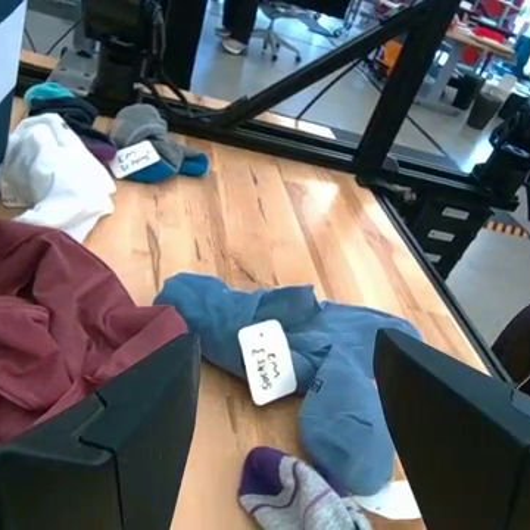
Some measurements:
Prompt: Which horizontal direction does the grey purple-striped sock take toward the white garment at pixel (55, 177) in this image, right or left?
Response: Left

Prompt: quick one: does the white tag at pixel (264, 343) move right or left to get to the white garment at pixel (55, 177)?
Response: Left

Prompt: To get to the white tag, does the grey purple-striped sock need to travel up or down in the frame?
Response: Up

Prompt: What depth direction, closer to the camera or farther from it, takes the grey purple-striped sock to the white garment at pixel (55, 177)?
Response: Farther

